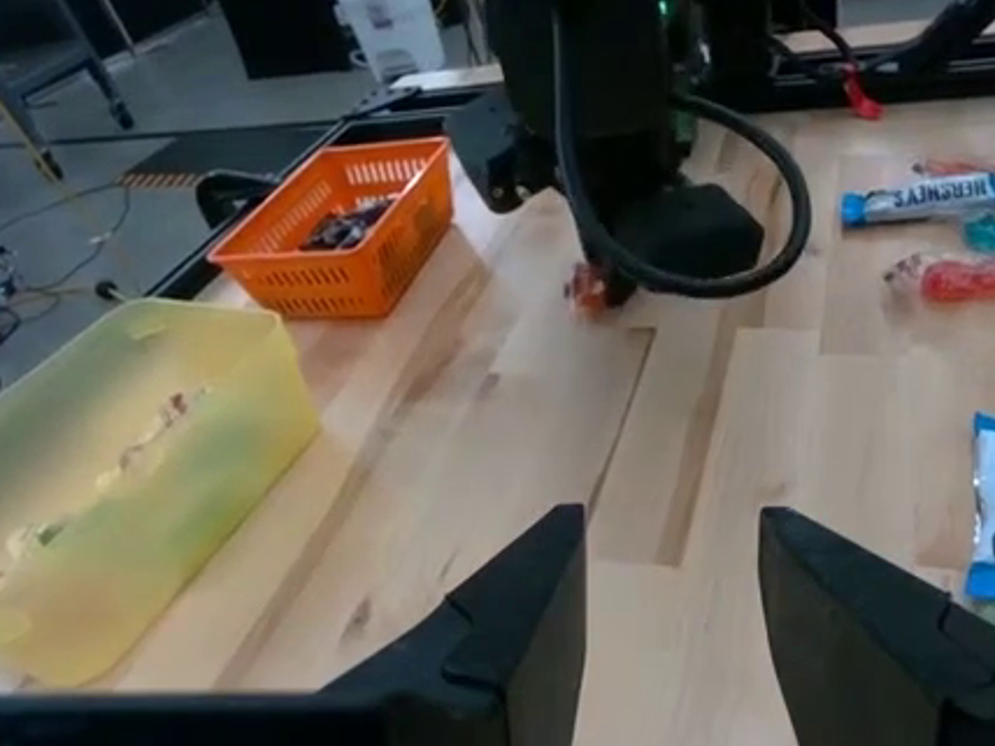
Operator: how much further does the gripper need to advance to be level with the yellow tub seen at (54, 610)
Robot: 5.7 inches
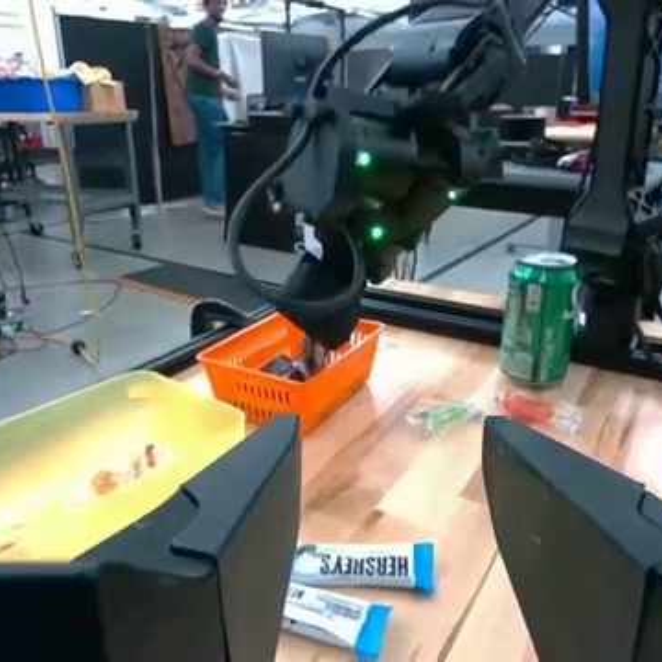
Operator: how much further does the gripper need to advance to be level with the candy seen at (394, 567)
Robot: 7.0 inches
